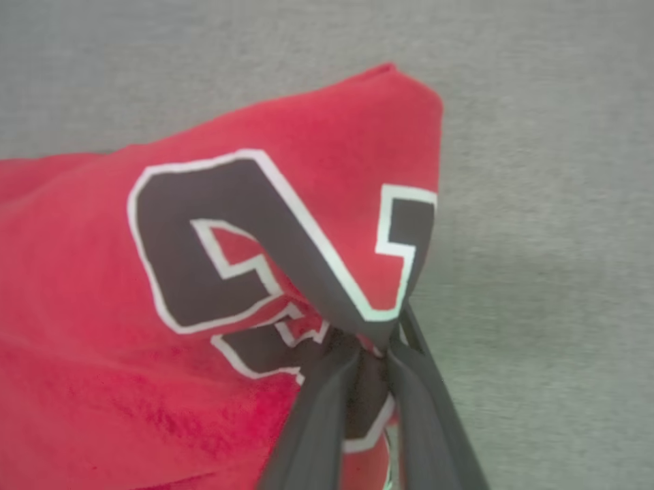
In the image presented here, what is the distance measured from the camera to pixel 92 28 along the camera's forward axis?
0.212 meters

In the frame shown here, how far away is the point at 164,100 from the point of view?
19.3cm

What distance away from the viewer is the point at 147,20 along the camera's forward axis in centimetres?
20.7

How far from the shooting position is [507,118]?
16.5 centimetres

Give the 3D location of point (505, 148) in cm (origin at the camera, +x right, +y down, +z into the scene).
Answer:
(9.2, -5.0, 16.3)

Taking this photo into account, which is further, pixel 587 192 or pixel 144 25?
pixel 144 25

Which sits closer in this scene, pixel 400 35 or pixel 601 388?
pixel 601 388

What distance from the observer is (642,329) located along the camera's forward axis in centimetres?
14.2

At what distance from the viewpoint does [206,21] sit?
200 millimetres

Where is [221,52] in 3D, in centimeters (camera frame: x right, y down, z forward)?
(-5.9, -10.9, 19.4)

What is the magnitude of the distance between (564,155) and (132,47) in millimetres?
249

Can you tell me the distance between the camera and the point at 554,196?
0.512 feet

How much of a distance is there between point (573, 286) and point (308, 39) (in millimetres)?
192

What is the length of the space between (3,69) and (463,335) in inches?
12.28

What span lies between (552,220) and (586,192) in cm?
2.4

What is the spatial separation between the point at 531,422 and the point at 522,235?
89 millimetres

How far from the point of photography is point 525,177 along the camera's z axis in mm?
160

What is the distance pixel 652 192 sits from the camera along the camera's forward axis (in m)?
0.150

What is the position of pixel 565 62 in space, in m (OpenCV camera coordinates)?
(0.131, -0.101, 0.168)

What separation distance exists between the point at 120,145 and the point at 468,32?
0.201 meters

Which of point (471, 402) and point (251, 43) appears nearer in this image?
point (471, 402)
